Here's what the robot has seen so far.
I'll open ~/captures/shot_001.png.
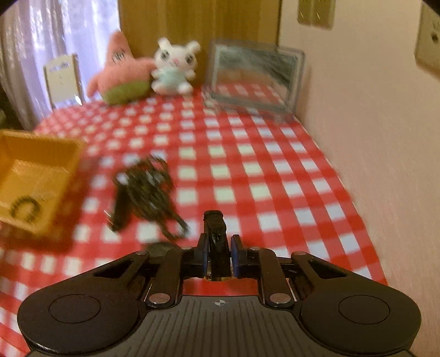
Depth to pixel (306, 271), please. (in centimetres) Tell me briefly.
Estimated at 7.0 cm.
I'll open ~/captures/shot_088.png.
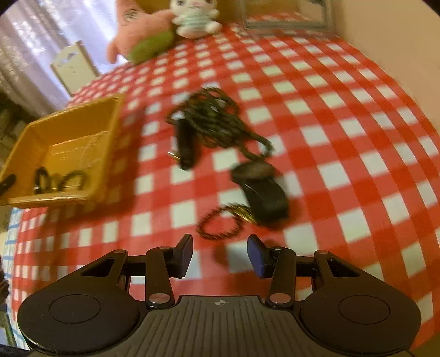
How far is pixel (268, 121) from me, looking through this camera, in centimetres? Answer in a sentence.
I'd say 24.3 cm.
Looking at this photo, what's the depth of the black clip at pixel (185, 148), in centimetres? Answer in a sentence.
I'd estimate 24.2 cm.
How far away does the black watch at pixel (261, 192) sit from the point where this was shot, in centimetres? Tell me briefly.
17.3 cm.
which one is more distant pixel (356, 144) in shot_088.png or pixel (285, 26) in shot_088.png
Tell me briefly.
Pixel (285, 26) in shot_088.png.
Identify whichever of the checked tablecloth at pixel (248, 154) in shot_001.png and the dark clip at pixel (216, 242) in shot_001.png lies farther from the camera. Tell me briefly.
the checked tablecloth
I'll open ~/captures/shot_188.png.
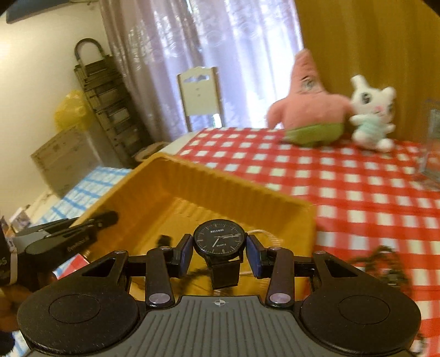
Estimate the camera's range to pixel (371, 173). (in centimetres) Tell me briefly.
Looks like 35.5 cm.
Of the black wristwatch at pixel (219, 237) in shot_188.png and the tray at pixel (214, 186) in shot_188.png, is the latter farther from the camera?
yes
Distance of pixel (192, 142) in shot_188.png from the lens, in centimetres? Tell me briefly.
About 62.8 cm.
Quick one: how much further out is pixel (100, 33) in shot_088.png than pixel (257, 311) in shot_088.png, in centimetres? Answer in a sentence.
It's 91.1 cm deeper.
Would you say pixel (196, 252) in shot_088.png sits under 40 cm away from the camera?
yes
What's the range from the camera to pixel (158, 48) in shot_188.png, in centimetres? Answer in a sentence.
That's 140.2 cm.
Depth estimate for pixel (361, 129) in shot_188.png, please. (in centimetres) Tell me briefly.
Around 38.9 cm.
